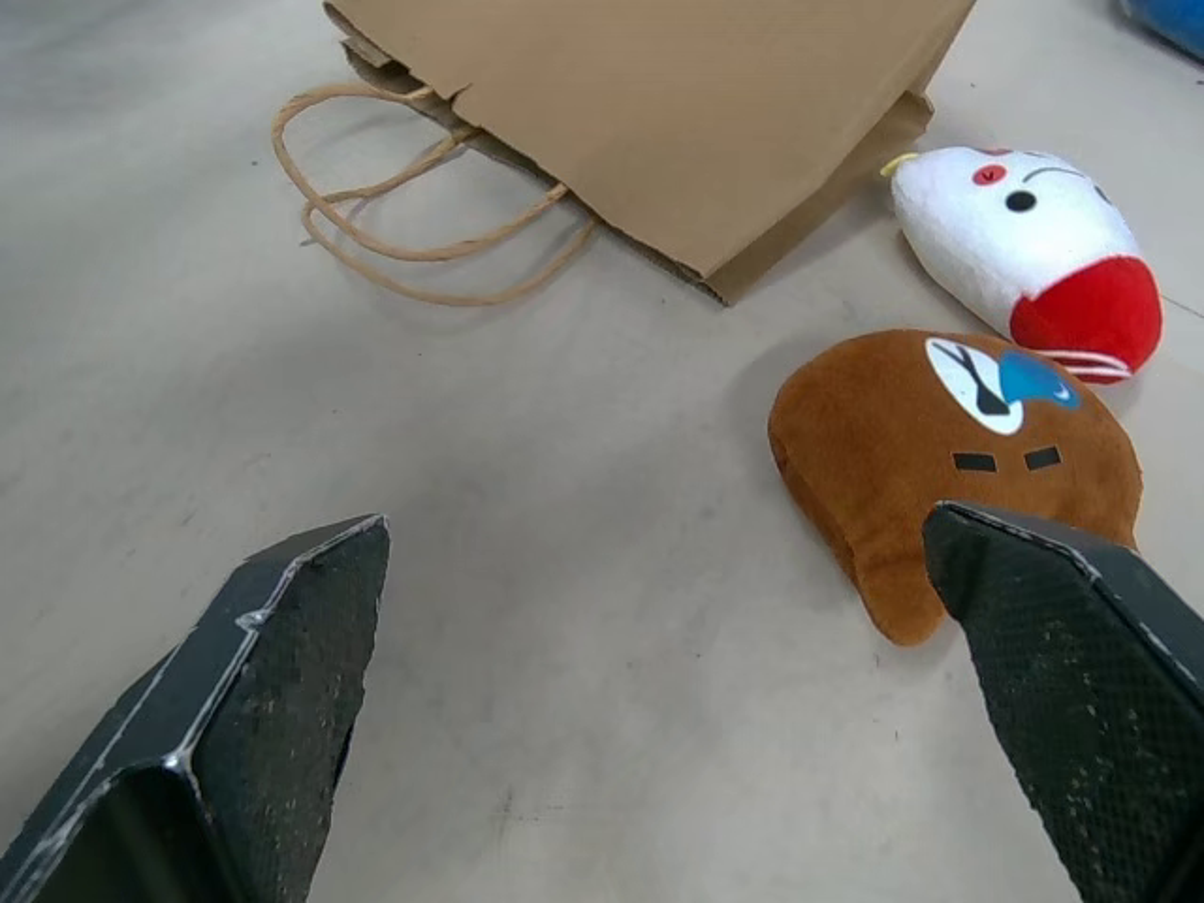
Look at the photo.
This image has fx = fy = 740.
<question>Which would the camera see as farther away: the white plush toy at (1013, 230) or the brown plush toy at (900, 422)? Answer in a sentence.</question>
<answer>When the white plush toy at (1013, 230) and the brown plush toy at (900, 422) are compared by camera distance, the farther is the white plush toy.</answer>
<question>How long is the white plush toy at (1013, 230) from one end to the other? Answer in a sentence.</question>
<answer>The overall length of the white plush toy at (1013, 230) works out to 100 mm.</answer>
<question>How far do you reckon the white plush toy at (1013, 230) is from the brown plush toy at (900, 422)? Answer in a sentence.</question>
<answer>The distance separating the white plush toy at (1013, 230) and the brown plush toy at (900, 422) is roughly 95 mm.</answer>
